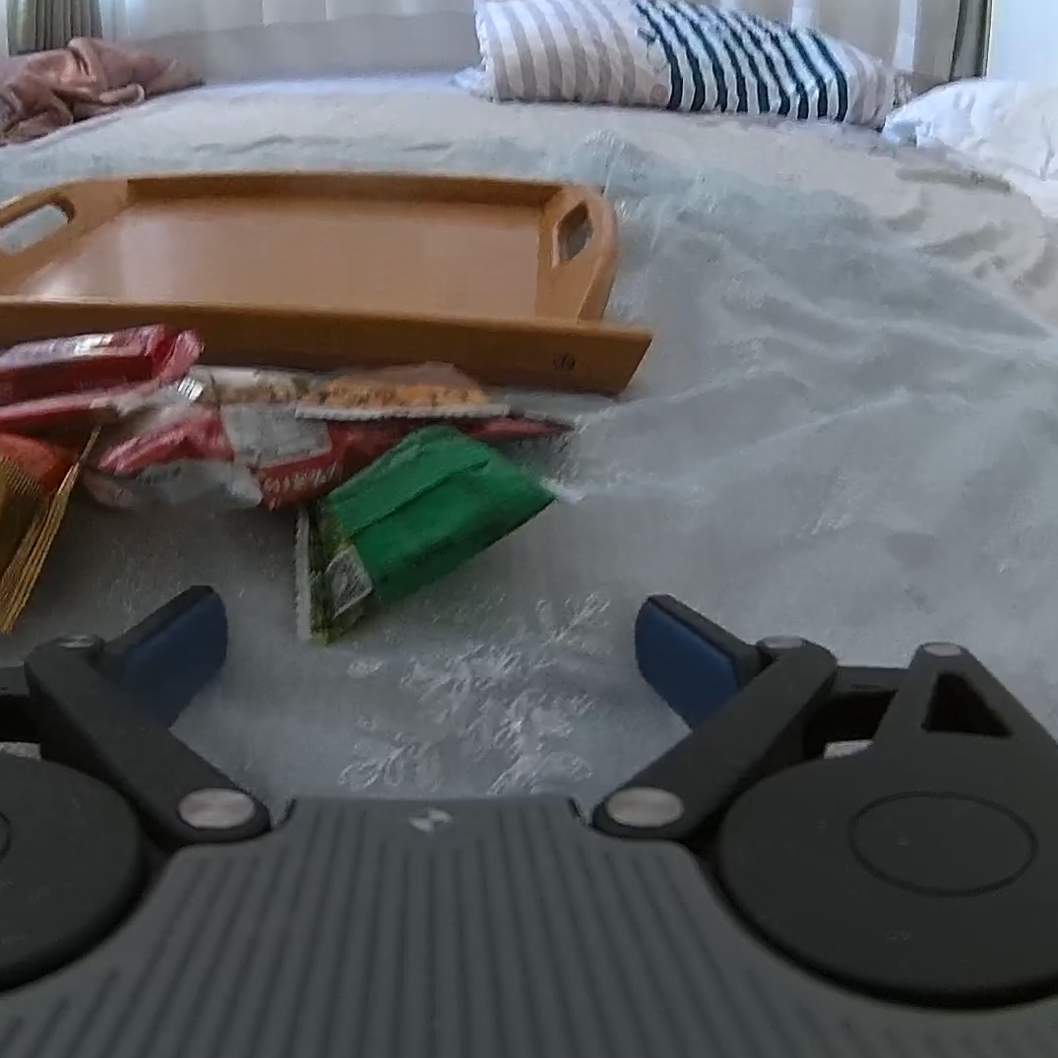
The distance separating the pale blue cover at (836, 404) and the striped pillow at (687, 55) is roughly 116 cm.
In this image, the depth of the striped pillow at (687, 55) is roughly 116 cm.
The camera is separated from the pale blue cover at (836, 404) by 25 cm.
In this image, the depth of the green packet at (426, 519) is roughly 17 cm.
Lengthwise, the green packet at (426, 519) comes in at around 6 cm.
